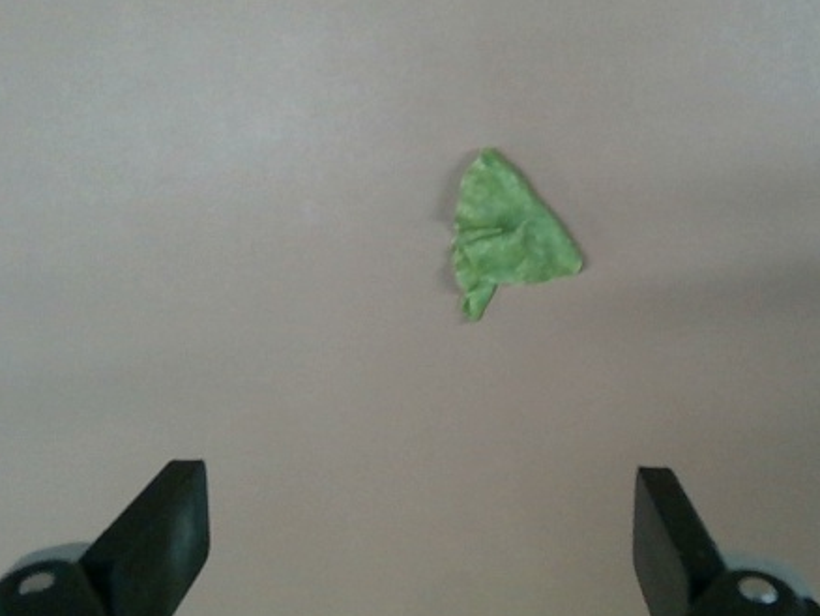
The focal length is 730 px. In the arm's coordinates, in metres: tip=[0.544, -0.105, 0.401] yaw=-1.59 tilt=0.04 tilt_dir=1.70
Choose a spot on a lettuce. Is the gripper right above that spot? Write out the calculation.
Lettuce: at (504, 242)
Spot straight below the gripper: (474, 262)
Gap right in the image: about 0.024 m
Gap up in the image: about 0.015 m
Image right, in the arm's axes = (cos(yaw), sin(yaw)) = (cos(-1.59), sin(-1.59)) = (-0.019, -1.000)
Image up, in the arm's axes = (-sin(yaw), cos(yaw)) = (1.000, -0.019)
Move = gap right * image right + gap up * image up = 0.024 * (-0.019, -1.000) + 0.015 * (1.000, -0.019) = (0.015, -0.024) m
Target = tip + move = (0.544, -0.105) + (0.015, -0.024) = (0.559, -0.129) m
Length of the move = sqrt(0.015^2 + (-0.024)^2) = 0.028 m
Lined up (within 0.02 m)? 0.028 >= 0.02, so no
